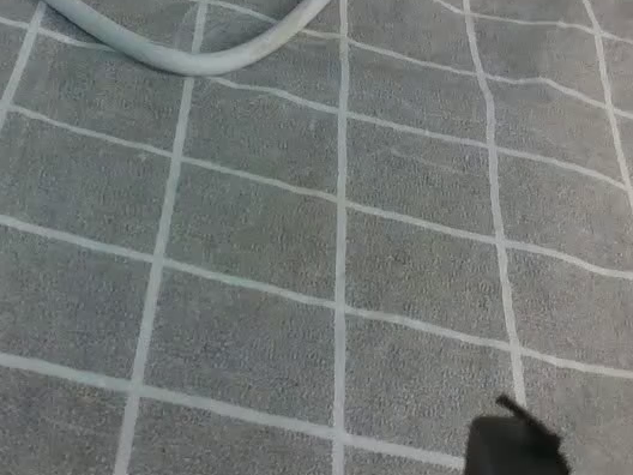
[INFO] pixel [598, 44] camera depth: 407 mm.
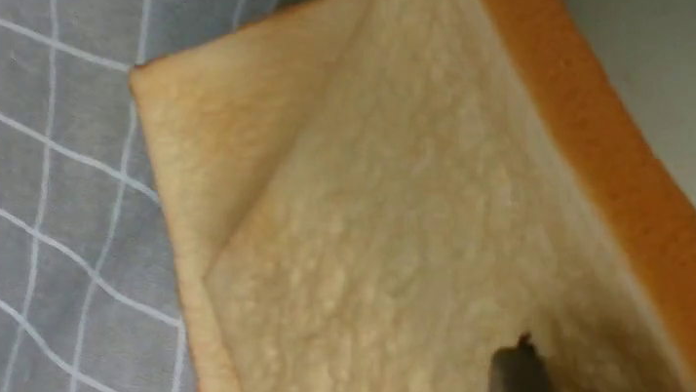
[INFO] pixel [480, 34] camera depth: 118 mm.
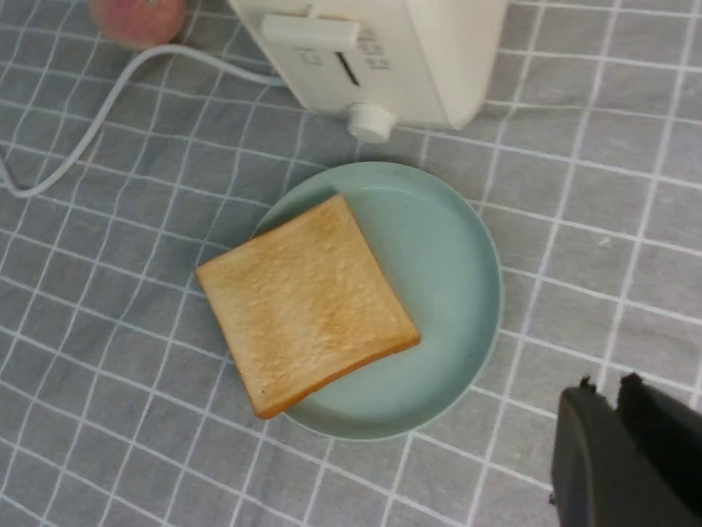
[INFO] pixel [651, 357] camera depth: 396 mm.
